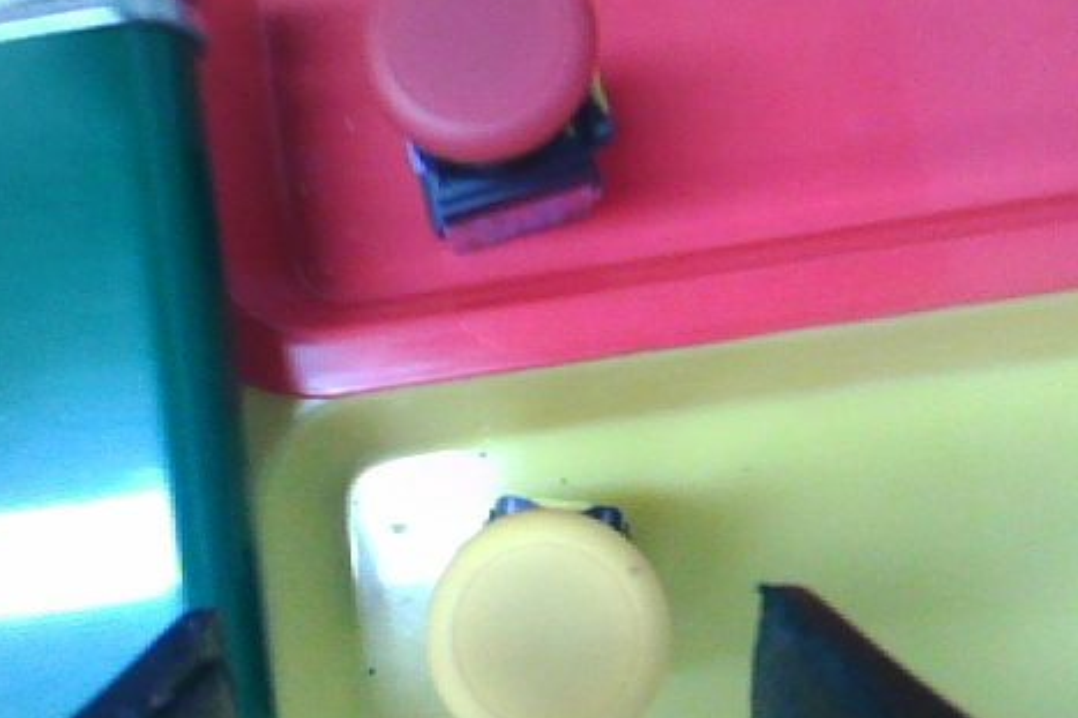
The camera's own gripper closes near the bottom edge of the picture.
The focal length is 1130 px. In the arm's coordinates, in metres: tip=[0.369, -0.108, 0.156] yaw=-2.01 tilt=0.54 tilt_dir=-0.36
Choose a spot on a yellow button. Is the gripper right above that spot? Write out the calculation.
Yellow button: pixel (548, 617)
Where the gripper would land: (530, 652)
Gap right in the image ≈ 0.003 m
Gap up in the image ≈ 0.006 m
Image right, in the arm's axes = (cos(yaw), sin(yaw)) = (cos(-2.01), sin(-2.01)) = (-0.425, -0.905)
Image up, in the arm's axes = (-sin(yaw), cos(yaw)) = (0.905, -0.425)
Move = gap right · image right + gap up · image up = 0.003 · (-0.425, -0.905) + 0.006 · (0.905, -0.425) = (0.004, -0.005) m
Goal = tip + move = (0.369, -0.108) + (0.004, -0.005) = (0.373, -0.113) m
Distance to move = √(0.004² + (-0.005)²) = 0.006 m
Lined up (within 0.02 m)? 0.006 < 0.02, so yes
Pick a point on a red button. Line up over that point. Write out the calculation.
Red button: pixel (481, 24)
Where the gripper would land: (530, 652)
Gap right in the image ≈ -0.004 m
Gap up in the image ≈ 0.101 m
Image right, in the arm's axes = (cos(yaw), sin(yaw)) = (cos(-2.01), sin(-2.01)) = (-0.425, -0.905)
Image up, in the arm's axes = (-sin(yaw), cos(yaw)) = (0.905, -0.425)
Move = gap right · image right + gap up · image up = -0.004 · (-0.425, -0.905) + 0.101 · (0.905, -0.425) = (0.093, -0.039) m
Goal = tip + move = (0.369, -0.108) + (0.093, -0.039) = (0.462, -0.147) m
Distance to move = √(0.093² + (-0.039)²) = 0.101 m
Lined up before moving (within 0.02 m)? 0.101 ≥ 0.02, so no
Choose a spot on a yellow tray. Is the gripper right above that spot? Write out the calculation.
Yellow tray: pixel (993, 483)
Where the gripper would land: (530, 652)
Gap right in the image ≈ 0.101 m
Gap up in the image ≈ 0.031 m
Image right, in the arm's axes = (cos(yaw), sin(yaw)) = (cos(-2.01), sin(-2.01)) = (-0.425, -0.905)
Image up, in the arm's axes = (-sin(yaw), cos(yaw)) = (0.905, -0.425)
Move = gap right · image right + gap up · image up = 0.101 · (-0.425, -0.905) + 0.031 · (0.905, -0.425) = (-0.015, -0.105) m
Goal = tip + move = (0.369, -0.108) + (-0.015, -0.105) = (0.354, -0.213) m
Distance to move = √((-0.015)² + (-0.105)²) = 0.106 m
Lined up (within 0.02 m)? 0.106 ≥ 0.02, so no
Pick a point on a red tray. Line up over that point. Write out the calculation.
Red tray: pixel (917, 79)
Where the gripper would land: (530, 652)
Gap right in the image ≈ 0.090 m
Gap up in the image ≈ 0.122 m
Image right, in the arm's axes = (cos(yaw), sin(yaw)) = (cos(-2.01), sin(-2.01)) = (-0.425, -0.905)
Image up, in the arm's axes = (-sin(yaw), cos(yaw)) = (0.905, -0.425)
Move = gap right · image right + gap up · image up = 0.090 · (-0.425, -0.905) + 0.122 · (0.905, -0.425) = (0.072, -0.133) m
Goal = tip + move = (0.369, -0.108) + (0.072, -0.133) = (0.441, -0.241) m
Distance to move = √(0.072² + (-0.133)²) = 0.151 m
Lined up before moving (within 0.02 m)? 0.151 ≥ 0.02, so no
